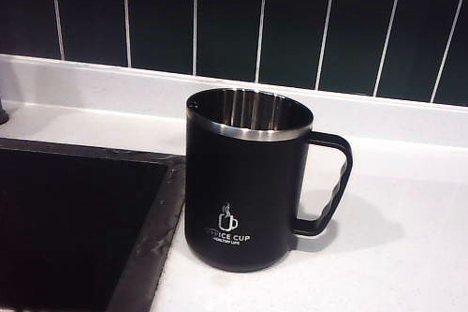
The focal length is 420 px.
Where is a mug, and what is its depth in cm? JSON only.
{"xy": [249, 137], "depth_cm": 24.9}
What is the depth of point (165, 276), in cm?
29.1
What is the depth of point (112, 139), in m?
0.470
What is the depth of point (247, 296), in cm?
28.6
